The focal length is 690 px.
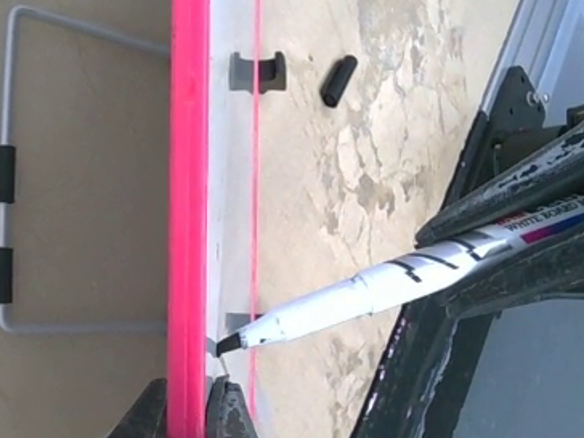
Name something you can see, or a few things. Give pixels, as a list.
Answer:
- wire stand [2, 271]

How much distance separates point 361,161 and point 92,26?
0.758ft

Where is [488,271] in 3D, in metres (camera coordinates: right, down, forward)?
(0.042, 0.012, 0.152)

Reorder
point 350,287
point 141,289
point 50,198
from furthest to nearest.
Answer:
point 141,289 → point 50,198 → point 350,287

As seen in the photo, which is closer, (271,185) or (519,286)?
(519,286)

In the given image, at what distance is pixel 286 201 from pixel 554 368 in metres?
0.422

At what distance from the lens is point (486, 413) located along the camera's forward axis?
0.629 meters

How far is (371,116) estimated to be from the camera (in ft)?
1.738

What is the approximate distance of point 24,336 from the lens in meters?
0.319

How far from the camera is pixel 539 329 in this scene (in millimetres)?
708

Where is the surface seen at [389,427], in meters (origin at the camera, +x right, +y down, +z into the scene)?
(0.074, 0.161, 0.526)

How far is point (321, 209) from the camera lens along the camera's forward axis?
48.5 centimetres

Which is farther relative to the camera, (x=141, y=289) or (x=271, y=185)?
(x=271, y=185)

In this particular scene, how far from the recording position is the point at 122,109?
368 mm

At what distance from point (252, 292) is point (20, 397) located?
0.524ft

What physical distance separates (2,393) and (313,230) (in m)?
0.239

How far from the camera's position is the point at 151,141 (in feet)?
1.251

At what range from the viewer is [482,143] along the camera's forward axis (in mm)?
639
